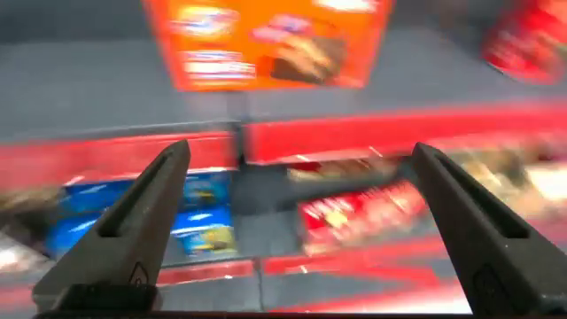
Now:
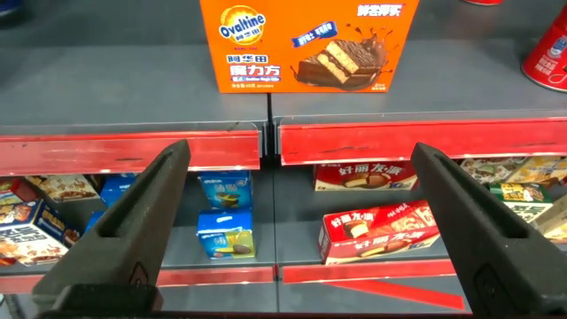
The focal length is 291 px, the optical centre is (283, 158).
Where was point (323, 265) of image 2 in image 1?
[304, 254]
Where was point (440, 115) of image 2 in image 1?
[415, 109]
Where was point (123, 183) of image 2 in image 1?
[87, 190]
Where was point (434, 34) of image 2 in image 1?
[406, 20]
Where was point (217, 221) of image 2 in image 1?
[194, 219]
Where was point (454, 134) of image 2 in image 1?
[428, 127]
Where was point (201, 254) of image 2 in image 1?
[181, 252]
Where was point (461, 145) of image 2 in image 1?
[435, 138]
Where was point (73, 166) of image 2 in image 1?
[21, 183]
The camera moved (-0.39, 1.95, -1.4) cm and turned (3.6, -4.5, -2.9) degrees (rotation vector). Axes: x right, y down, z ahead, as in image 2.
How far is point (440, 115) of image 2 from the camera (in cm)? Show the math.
In image 1: (415, 109)
Lens distortion: small
Corrected for the turn = (415, 109) rotated by (-3.6, 4.5, 2.9) degrees = (444, 134)
Parallax in y = 134 - 115 = 19 px
Pixels from centre = 134 - 158 = -24 px
Depth = (focal length * move down - pixels from centre * move ahead) / parallax = (291 * 1.95 - (-24) * (-1.4)) / 19 = (567.45 - 33.6) / 19 = 533.85 / 19 = 28.1 cm
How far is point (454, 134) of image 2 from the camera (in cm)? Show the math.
In image 1: (428, 127)
Lens distortion: small
Corrected for the turn = (428, 127) rotated by (-3.6, 4.5, 2.9) degrees = (458, 153)
Parallax in y = 153 - 134 = 19 px
Pixels from centre = 153 - 158 = -5 px
Depth = (focal length * move down - pixels from centre * move ahead) / parallax = (291 * 1.95 - (-5) * (-1.4)) / 19 = (567.45 - 7) / 19 = 560.45 / 19 = 29.5 cm
